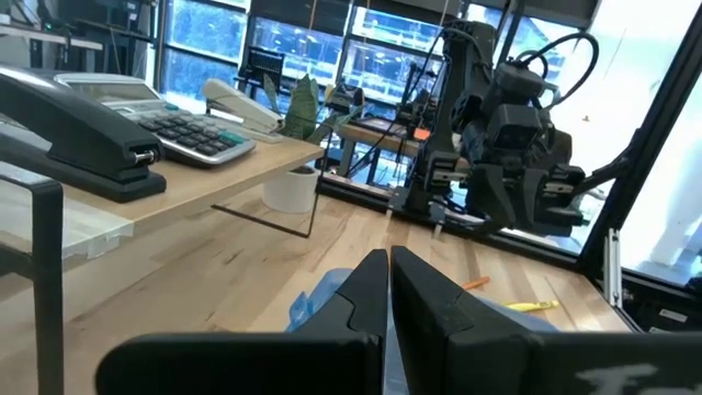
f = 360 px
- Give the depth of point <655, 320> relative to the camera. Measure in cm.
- Close to 70 cm.
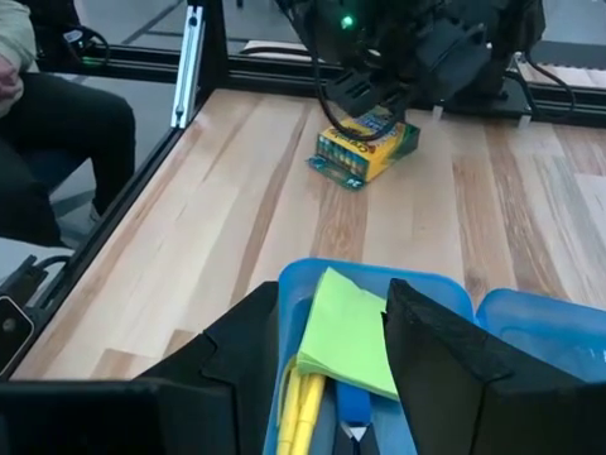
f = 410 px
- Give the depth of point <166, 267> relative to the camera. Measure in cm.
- Close to 35 cm.
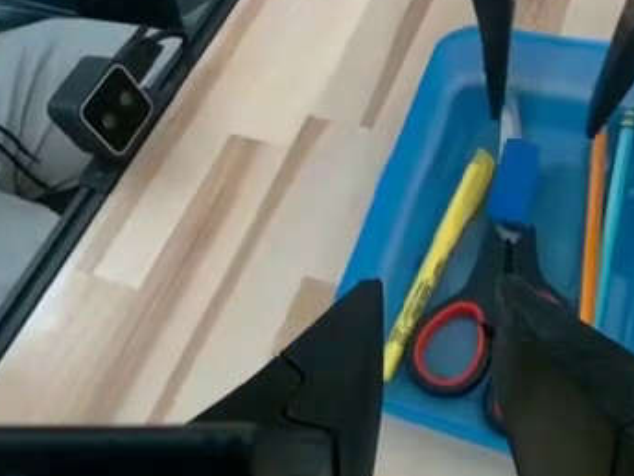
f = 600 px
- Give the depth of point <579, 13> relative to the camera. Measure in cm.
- Close to 37 cm.
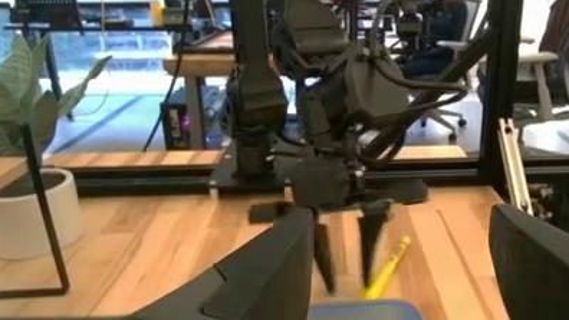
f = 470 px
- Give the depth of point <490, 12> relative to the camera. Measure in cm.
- Close to 60 cm.
